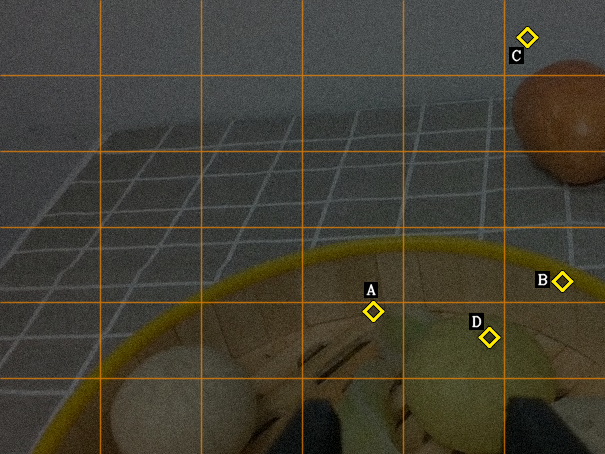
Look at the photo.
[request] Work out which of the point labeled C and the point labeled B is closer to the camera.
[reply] point labeled B
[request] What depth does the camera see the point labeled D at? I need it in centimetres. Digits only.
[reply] 26.3
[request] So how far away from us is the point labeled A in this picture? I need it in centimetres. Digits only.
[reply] 31.4
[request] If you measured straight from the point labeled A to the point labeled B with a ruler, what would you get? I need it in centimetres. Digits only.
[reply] 7.6
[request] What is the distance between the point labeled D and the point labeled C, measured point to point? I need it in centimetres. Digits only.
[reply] 21.0
